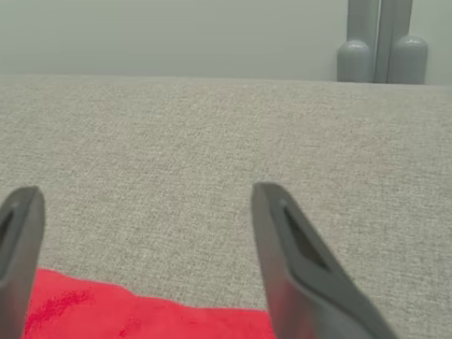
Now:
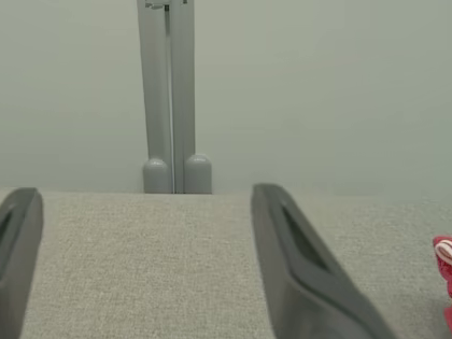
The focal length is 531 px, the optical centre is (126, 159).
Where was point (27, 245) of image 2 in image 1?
on the gripper
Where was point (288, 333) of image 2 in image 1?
on the gripper
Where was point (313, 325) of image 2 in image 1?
on the gripper
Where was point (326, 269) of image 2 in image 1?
on the gripper
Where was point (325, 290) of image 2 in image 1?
on the gripper
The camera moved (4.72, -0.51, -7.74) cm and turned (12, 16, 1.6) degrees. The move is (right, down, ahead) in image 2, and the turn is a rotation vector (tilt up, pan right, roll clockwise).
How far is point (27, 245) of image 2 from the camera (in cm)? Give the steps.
In image 1: it moves with the camera, so can't triangulate
Depth by eye ≈ 9.7 cm
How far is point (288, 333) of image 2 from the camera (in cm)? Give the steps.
In image 1: it moves with the camera, so can't triangulate
Depth by eye ≈ 8.6 cm
